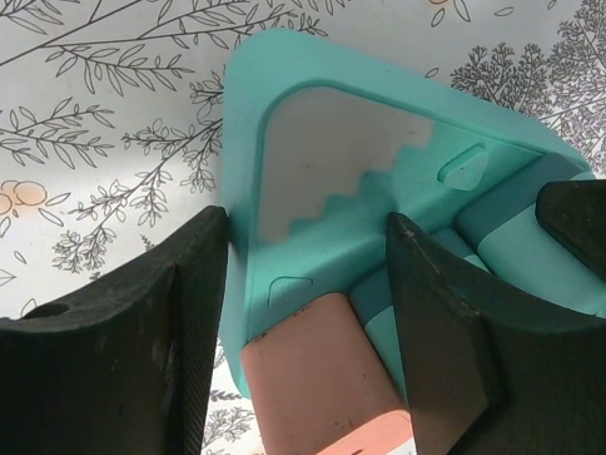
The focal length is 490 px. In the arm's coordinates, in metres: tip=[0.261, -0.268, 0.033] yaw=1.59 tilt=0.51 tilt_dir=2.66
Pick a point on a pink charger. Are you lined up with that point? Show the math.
Pink charger: pixel (326, 400)
Spot straight below the gripper: (304, 219)
Error right in the image ≈ -0.003 m
Error up in the image ≈ -0.038 m
Image right, in the arm's axes = (cos(yaw), sin(yaw)) = (cos(1.59), sin(1.59)) = (-0.019, 1.000)
Image up, in the arm's axes = (-sin(yaw), cos(yaw)) = (-1.000, -0.019)
Move = error right × image right + error up × image up = -0.003 × (-0.019, 1.000) + (-0.038) × (-1.000, -0.019) = (0.038, -0.002) m
Target = tip + move = (0.261, -0.268) + (0.038, -0.002) = (0.299, -0.270) m
Distance to move = √(0.038² + (-0.002)²) = 0.038 m
Lined up (within 0.02 m)? 0.038 ≥ 0.02, so no
